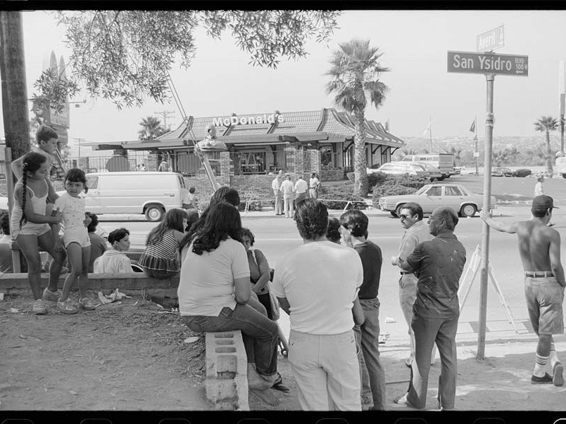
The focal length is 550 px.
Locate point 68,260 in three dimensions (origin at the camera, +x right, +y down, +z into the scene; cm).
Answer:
(-194, 44, 504)

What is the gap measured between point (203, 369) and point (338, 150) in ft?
7.37

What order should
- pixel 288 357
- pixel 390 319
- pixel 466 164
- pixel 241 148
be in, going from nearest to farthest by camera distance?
pixel 288 357 → pixel 241 148 → pixel 390 319 → pixel 466 164

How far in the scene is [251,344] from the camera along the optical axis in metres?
4.18

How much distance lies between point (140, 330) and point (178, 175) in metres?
1.77

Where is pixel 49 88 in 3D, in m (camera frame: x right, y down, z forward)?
(-2.09, -1.11, 4.98)

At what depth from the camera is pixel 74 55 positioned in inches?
191

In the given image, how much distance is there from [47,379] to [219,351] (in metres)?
1.22

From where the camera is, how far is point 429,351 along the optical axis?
13.4 feet

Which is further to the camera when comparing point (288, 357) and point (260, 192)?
point (260, 192)

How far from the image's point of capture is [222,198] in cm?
445

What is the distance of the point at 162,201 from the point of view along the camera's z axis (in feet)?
23.1

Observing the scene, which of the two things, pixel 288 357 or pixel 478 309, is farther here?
pixel 478 309

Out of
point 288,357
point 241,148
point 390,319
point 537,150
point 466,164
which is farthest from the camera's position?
point 466,164

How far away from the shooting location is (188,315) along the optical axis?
3853mm

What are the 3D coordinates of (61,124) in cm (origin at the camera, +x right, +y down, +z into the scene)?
(-206, -82, 520)

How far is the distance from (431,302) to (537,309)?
1.18 metres

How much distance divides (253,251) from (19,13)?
2461mm

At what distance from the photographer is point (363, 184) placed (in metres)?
5.83

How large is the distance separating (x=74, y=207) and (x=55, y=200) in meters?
0.17

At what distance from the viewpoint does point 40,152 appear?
4.80m

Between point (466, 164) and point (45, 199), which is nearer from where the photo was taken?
point (45, 199)

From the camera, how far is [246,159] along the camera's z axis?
5.42 metres
